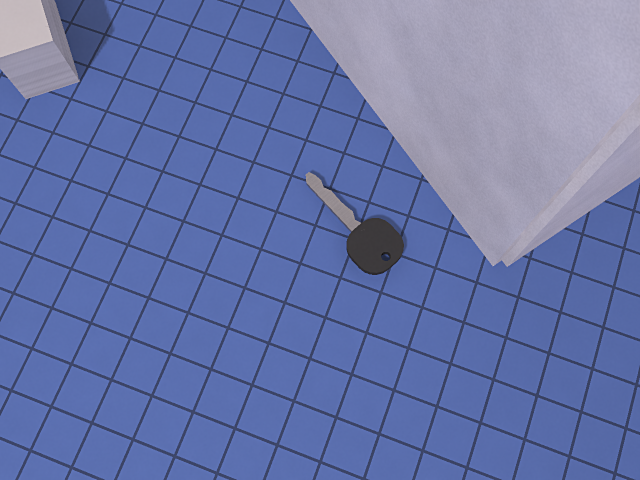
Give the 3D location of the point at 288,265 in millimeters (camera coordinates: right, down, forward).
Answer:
(-13, 11, 299)

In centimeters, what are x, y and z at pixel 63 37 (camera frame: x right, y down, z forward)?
(-11.6, -9.2, 32.4)

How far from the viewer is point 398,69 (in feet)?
0.883

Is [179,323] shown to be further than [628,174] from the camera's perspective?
Yes

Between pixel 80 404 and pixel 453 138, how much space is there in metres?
0.178

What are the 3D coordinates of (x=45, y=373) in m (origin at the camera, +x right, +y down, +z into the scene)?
(-0.110, 0.054, 0.287)

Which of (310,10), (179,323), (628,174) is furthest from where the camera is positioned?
(310,10)

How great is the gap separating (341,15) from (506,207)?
0.105 m

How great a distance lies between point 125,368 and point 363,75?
15.7 centimetres

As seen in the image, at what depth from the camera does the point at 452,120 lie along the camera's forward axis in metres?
0.252

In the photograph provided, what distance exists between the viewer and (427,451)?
27.6 cm

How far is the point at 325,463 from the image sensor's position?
276 millimetres

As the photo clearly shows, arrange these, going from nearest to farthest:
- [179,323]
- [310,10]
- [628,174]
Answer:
[628,174] → [179,323] → [310,10]

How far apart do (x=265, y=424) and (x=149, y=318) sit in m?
0.064

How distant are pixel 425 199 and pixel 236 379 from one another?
11.0 centimetres

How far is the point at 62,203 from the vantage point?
308 mm

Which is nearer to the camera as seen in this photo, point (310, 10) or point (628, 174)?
point (628, 174)

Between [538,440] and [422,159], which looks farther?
[422,159]

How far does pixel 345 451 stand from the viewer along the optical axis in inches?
10.90

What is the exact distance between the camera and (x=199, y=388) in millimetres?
284

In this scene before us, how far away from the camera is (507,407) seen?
0.922ft

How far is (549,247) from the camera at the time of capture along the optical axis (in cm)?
30.0

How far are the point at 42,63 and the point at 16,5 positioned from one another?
0.082 feet
